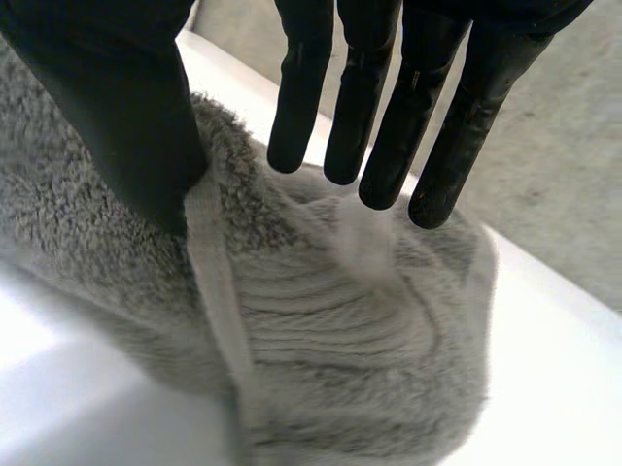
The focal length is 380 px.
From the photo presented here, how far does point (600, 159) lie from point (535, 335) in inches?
11.27

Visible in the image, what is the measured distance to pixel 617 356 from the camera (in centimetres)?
43.8

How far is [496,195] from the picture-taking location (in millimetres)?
600

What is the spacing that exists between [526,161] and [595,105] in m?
0.11

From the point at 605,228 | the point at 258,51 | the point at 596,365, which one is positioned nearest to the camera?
the point at 596,365

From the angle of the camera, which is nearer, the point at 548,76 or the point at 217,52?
the point at 548,76

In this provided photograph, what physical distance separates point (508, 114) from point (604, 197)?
176 mm

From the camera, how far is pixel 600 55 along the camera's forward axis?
0.51 meters

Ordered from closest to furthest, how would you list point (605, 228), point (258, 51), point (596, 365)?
point (596, 365) → point (605, 228) → point (258, 51)

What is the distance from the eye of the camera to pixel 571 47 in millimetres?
519

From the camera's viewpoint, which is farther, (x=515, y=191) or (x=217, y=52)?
(x=217, y=52)

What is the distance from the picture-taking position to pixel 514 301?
453 millimetres

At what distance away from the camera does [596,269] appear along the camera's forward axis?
546 mm

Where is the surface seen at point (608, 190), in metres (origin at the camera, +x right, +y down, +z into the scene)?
(0.416, -0.054, 0.524)

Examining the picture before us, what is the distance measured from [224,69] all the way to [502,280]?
600mm

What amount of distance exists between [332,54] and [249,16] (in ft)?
0.73

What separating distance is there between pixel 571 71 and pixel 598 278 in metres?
0.29

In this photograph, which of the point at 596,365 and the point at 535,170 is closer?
the point at 596,365

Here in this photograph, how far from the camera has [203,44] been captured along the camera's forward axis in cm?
81.5

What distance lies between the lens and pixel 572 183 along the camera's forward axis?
54.4 cm

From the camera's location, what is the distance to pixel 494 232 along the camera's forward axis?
602 mm

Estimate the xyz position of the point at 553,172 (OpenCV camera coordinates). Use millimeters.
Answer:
(359, -84, 554)

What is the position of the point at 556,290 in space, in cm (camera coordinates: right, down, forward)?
(33.8, 8.3, 51.6)
